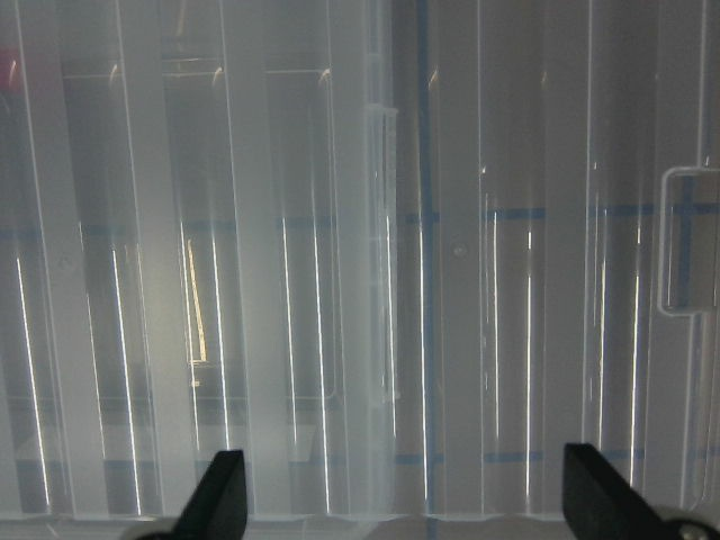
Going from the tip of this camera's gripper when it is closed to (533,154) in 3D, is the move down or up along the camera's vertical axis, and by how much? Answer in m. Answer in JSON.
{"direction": "up", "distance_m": 0.163}

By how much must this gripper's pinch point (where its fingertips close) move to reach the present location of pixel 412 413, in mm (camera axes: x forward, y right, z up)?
(350, 37, -82)

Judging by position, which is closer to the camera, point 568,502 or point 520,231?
point 568,502

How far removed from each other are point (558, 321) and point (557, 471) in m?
0.152

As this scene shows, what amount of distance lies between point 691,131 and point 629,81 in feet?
0.238

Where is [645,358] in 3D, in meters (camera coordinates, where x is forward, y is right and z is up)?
(0.498, 0.270, -0.084)

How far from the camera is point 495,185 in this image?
1.577 ft

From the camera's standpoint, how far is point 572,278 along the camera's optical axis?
0.490 metres

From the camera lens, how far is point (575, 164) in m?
0.477

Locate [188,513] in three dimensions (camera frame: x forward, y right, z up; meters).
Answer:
(0.114, -0.038, -0.053)

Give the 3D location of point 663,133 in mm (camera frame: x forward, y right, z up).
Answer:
(471, 272, 124)

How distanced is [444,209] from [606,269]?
6.36 inches

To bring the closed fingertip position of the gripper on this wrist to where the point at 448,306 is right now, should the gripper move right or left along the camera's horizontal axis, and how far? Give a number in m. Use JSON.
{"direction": "right", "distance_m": 0.070}

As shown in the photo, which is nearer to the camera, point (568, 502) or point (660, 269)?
point (568, 502)

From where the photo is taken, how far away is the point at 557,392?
0.505m

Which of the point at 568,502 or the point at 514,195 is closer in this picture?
the point at 568,502

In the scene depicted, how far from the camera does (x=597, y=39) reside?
46.2 centimetres

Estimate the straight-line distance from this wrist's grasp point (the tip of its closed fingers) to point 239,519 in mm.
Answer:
50

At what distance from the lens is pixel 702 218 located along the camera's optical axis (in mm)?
480

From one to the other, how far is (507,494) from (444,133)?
357mm

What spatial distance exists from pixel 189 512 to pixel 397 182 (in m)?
0.399

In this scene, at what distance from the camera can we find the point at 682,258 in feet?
1.592

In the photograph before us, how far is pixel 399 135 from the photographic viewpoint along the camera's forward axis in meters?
0.477

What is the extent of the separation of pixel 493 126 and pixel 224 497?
1.388 feet

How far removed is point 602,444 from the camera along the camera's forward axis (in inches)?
20.09
